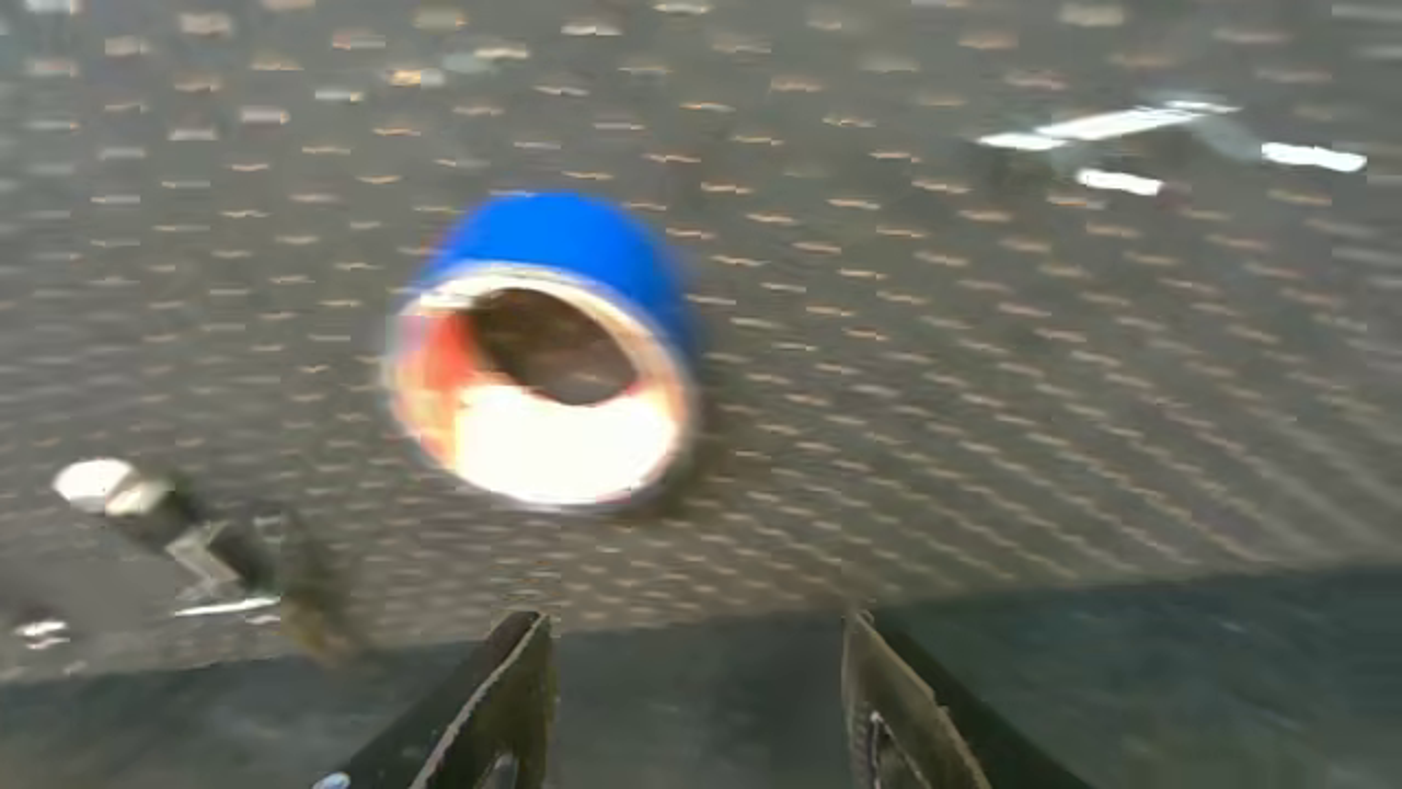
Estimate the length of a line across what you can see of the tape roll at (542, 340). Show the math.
Actual span ≈ 10.0 cm
Edges: (541, 193), (541, 507)
Span in pixels = 507 − 193 = 314 px
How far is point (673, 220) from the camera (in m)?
0.225
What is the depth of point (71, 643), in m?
0.417
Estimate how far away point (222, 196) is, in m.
0.229
